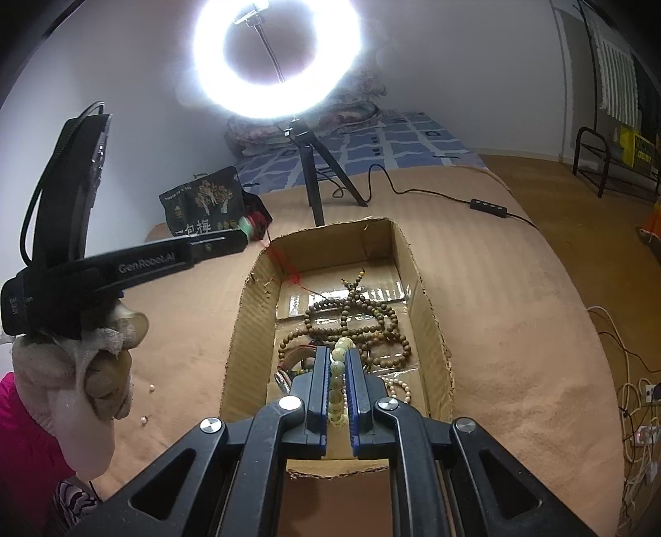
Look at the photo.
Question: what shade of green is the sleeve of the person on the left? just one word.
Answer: pink

Question: Checking: how far is the surface at (443,86) from my camera right now? Roughly is fine.
Answer: 108 cm.

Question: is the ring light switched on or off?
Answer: the ring light is switched on and glowing brightly.

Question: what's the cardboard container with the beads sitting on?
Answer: a tan cloth-like covering

Question: What is the distance between the shallow cardboard box at pixel (429,330) and the surface at (532,357), measured point to point? Roughly is fine.
Answer: 13 cm.

Question: From this vantage point, how far off is the surface at (324,276)? Roughly is fine.
Answer: 34 cm.

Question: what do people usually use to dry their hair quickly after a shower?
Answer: a hair dryer

